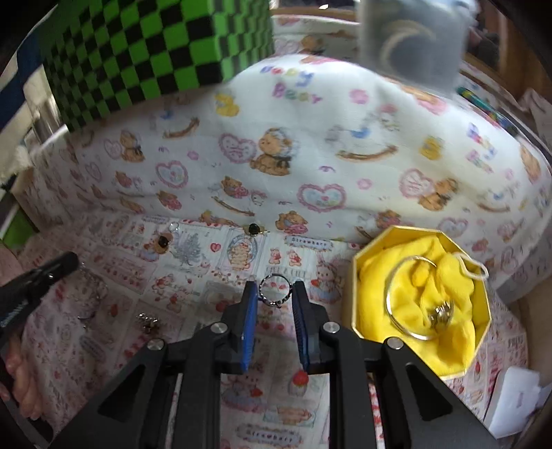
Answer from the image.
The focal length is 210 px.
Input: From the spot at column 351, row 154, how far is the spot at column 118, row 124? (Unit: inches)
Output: 7.4
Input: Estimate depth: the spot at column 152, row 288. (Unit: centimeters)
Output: 16.6
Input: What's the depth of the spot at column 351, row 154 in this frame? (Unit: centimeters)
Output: 12.3
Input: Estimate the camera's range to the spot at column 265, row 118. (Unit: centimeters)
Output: 11.5
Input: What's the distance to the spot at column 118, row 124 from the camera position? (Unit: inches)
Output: 5.0
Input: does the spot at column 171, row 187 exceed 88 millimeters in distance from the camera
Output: Yes.
